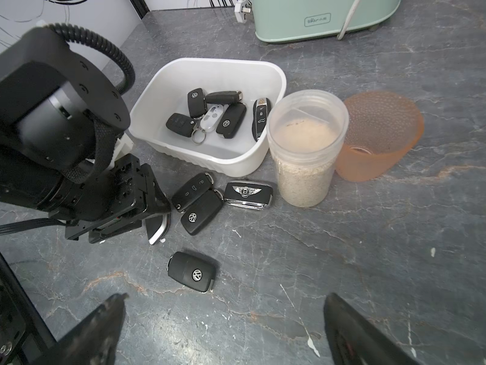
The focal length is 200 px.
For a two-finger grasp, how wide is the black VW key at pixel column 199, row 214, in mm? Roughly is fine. Roughly 34 millimeters.
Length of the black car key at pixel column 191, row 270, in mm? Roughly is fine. Roughly 67 millimeters.
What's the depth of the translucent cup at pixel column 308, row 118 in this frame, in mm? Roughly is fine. Roughly 173 millimeters.
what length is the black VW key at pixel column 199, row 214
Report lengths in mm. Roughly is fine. Roughly 70 millimeters.
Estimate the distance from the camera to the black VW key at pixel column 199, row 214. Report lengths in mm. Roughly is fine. Roughly 289 millimeters.
